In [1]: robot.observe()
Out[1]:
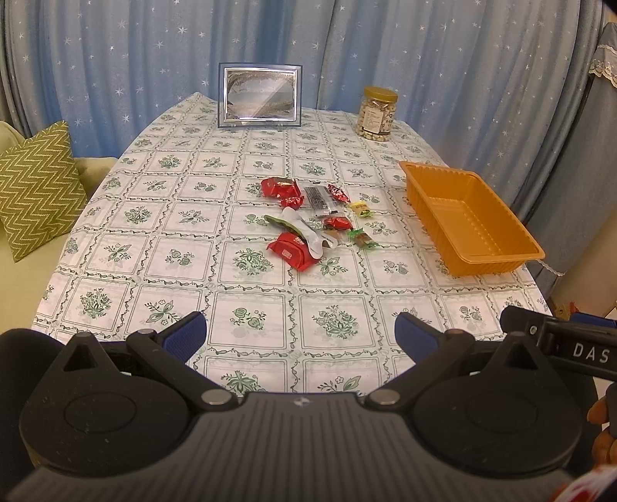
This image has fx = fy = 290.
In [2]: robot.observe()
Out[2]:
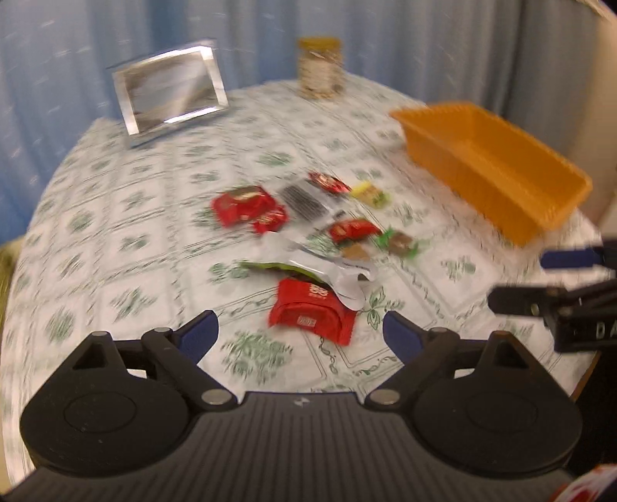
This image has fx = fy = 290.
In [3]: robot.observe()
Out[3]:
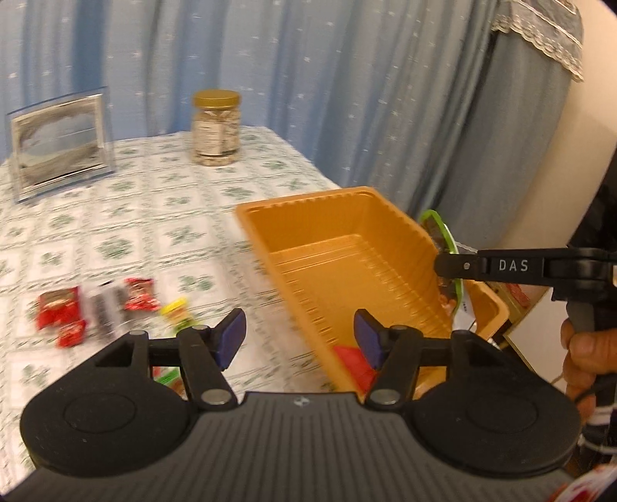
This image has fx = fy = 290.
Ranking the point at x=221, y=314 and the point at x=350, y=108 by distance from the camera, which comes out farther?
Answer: The point at x=350, y=108.
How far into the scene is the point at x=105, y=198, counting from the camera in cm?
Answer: Approximately 40.1 centimetres.
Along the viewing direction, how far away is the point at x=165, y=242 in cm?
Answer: Approximately 35.1 centimetres.
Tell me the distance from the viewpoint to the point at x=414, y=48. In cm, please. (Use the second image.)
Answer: Approximately 79.2 centimetres.
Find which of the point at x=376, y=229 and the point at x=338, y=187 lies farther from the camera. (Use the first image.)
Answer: The point at x=338, y=187.
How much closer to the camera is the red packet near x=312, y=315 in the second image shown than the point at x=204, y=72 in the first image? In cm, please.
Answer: 61.0 centimetres.
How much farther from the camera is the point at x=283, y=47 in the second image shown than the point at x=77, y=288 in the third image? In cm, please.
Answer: 47.7 centimetres.
